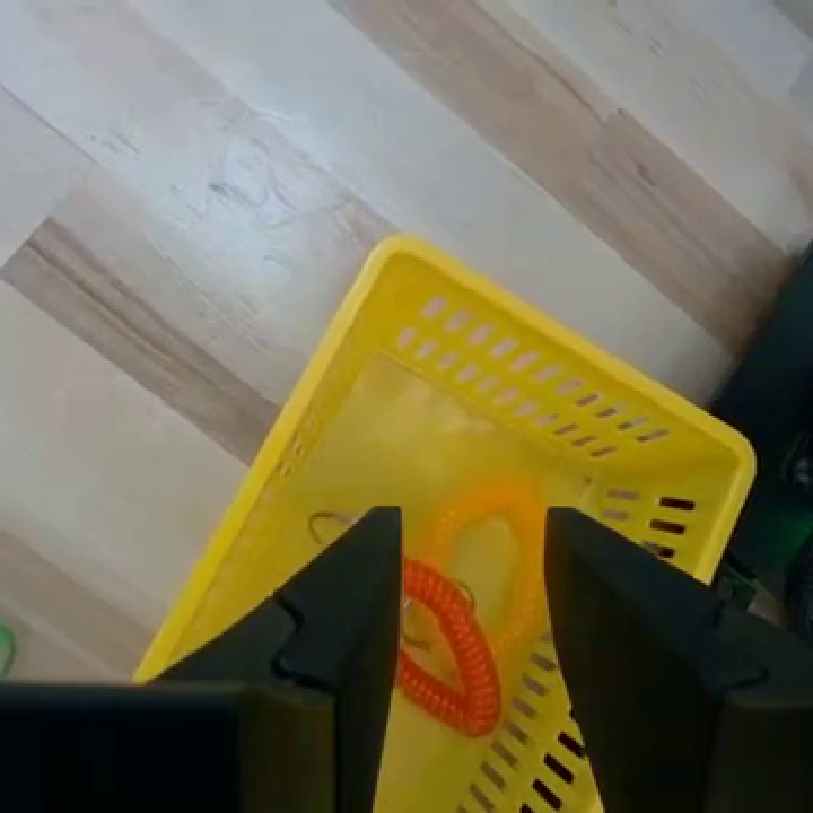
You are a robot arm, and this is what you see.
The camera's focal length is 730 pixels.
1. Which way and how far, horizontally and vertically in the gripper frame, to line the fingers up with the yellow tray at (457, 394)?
Move 1 cm to the right and 2 cm down.
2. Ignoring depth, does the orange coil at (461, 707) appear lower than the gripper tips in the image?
Yes.
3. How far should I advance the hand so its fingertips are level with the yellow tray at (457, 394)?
12 cm more.
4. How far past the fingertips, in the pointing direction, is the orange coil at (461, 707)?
8 cm in the pointing direction.
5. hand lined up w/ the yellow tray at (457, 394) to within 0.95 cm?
no
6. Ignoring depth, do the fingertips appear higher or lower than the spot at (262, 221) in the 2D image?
In the 2D image, the fingertips appear lower than the spot at (262, 221).
